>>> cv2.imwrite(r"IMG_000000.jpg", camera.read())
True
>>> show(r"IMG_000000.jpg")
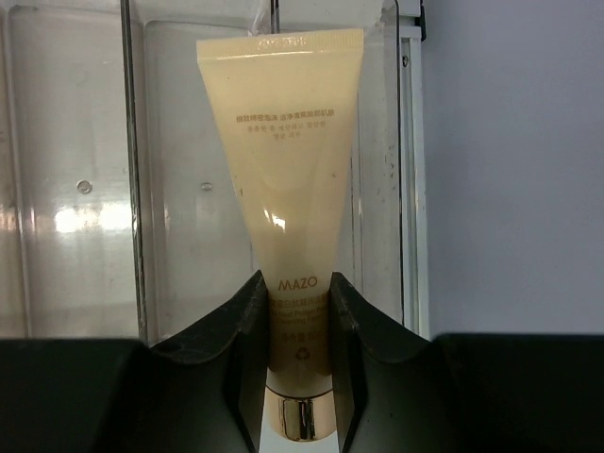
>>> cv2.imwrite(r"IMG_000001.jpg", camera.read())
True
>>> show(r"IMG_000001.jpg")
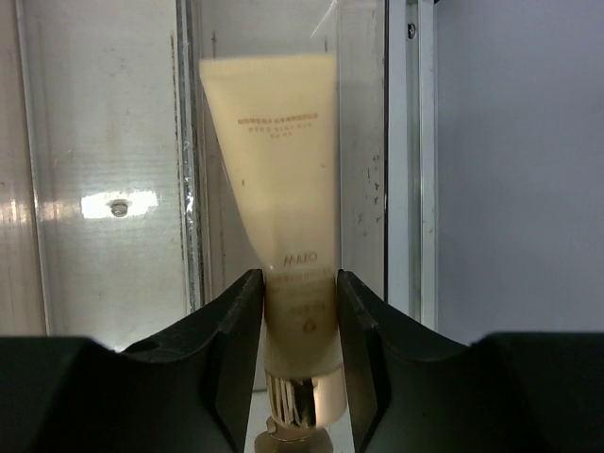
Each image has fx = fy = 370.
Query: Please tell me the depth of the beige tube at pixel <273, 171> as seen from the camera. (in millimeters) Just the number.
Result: 133
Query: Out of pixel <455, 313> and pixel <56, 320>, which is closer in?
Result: pixel <56, 320>
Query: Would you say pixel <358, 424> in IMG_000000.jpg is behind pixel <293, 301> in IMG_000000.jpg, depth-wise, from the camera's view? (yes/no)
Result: No
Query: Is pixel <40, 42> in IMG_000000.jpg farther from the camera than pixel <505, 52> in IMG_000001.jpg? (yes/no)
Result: Yes
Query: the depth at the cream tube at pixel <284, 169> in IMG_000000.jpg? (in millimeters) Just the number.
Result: 107
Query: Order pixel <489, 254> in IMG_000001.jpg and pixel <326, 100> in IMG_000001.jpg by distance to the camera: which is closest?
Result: pixel <326, 100> in IMG_000001.jpg
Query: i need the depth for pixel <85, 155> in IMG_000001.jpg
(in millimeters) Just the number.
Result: 184
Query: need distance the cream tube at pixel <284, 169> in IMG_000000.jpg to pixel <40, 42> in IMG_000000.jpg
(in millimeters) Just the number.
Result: 226
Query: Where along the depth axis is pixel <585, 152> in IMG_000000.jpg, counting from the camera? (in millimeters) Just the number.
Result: 214
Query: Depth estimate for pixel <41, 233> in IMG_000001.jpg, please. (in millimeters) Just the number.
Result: 183
